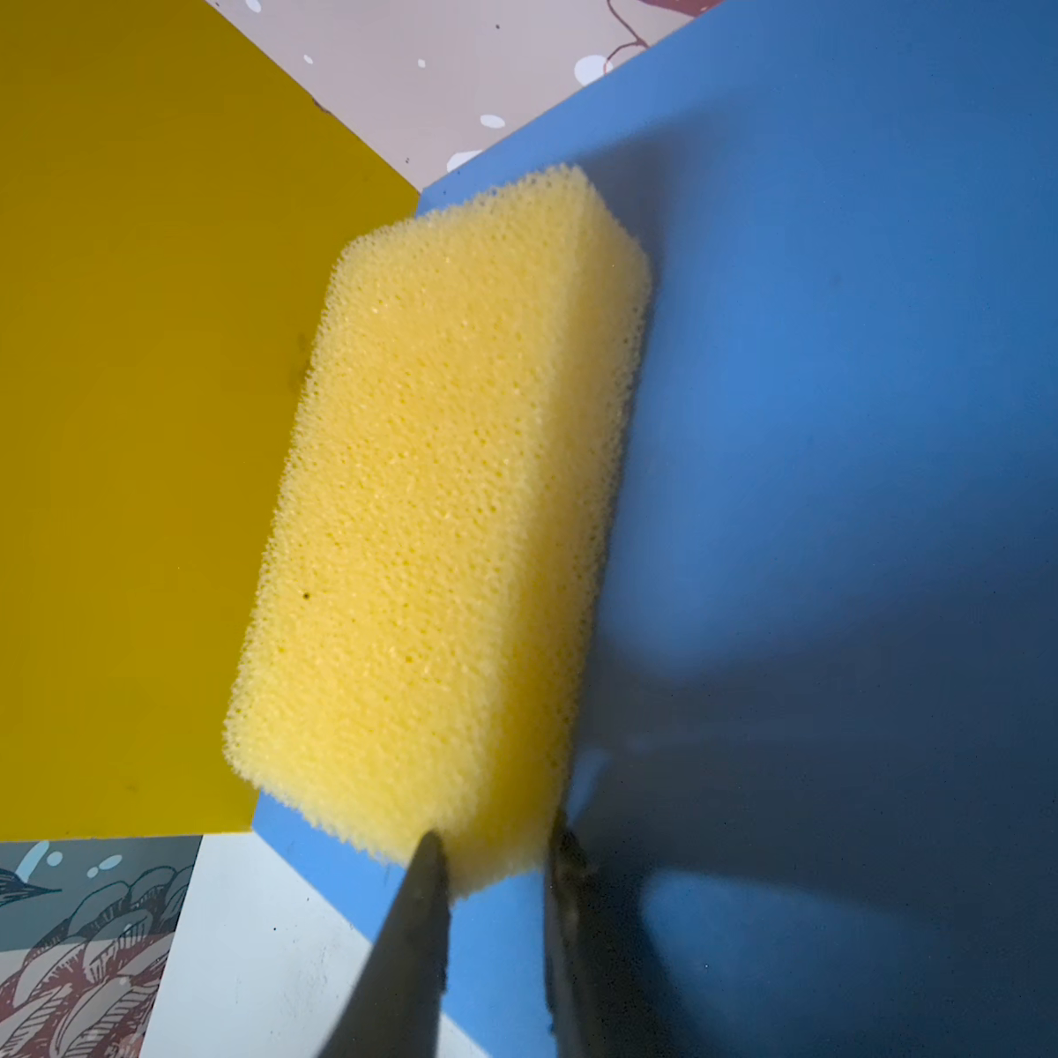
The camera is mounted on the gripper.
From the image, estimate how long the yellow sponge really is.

11 cm

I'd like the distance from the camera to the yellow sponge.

10 cm

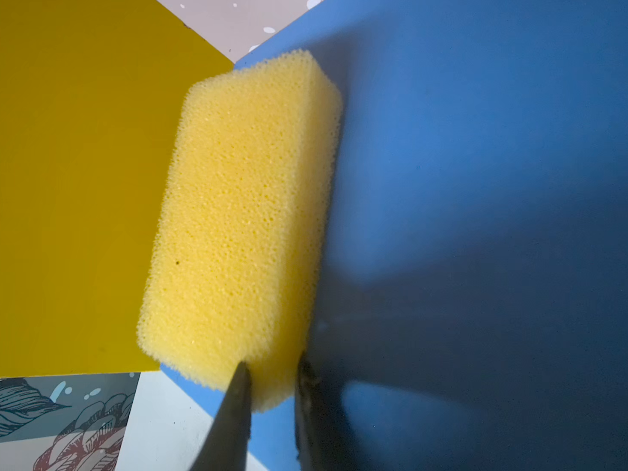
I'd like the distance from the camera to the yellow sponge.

10 cm

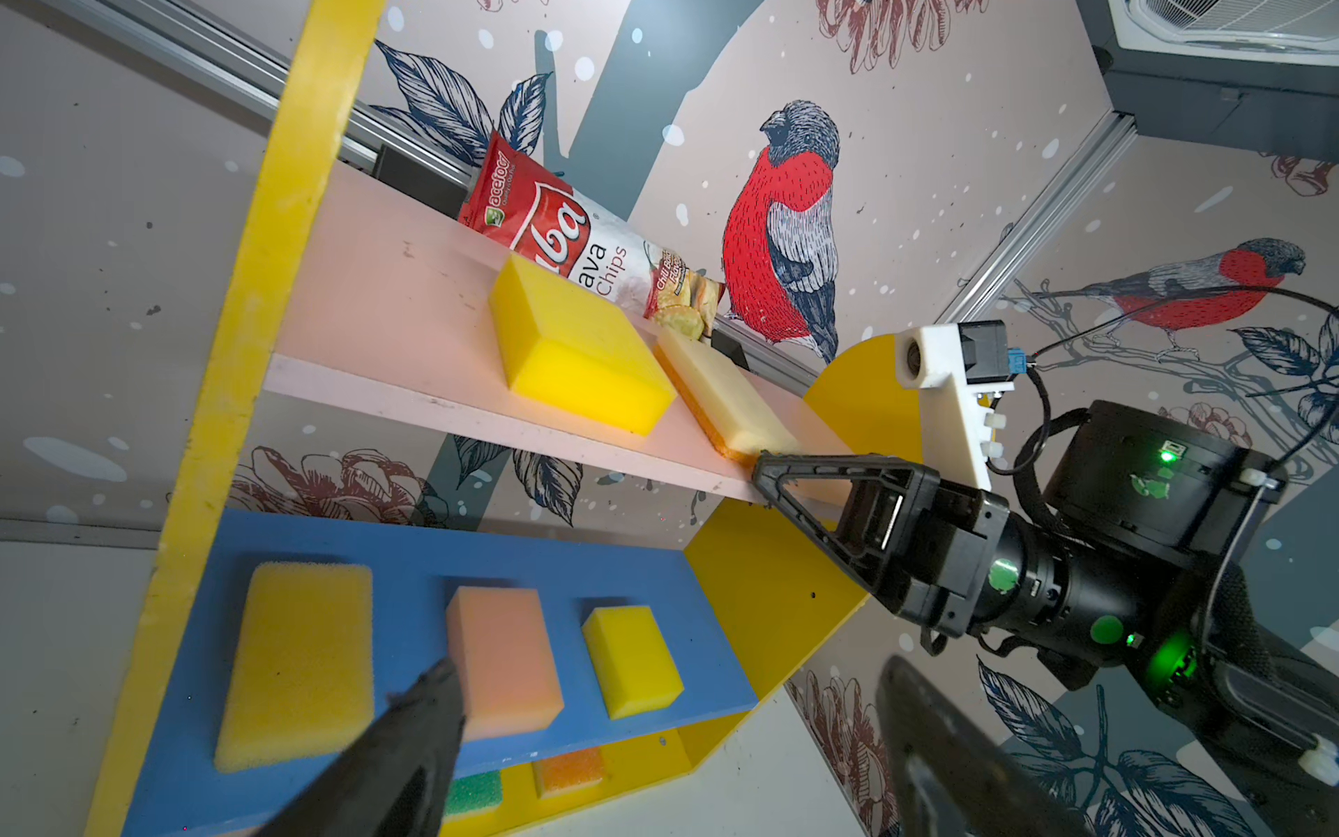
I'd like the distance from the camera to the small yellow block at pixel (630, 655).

43 cm

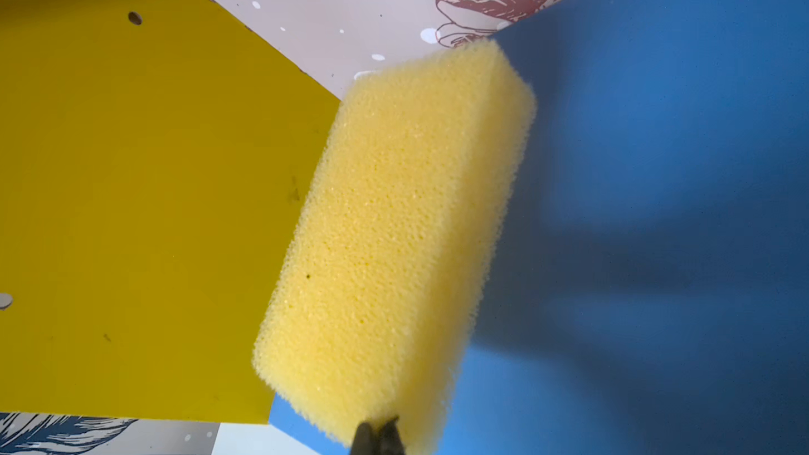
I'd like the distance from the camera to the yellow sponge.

11 cm

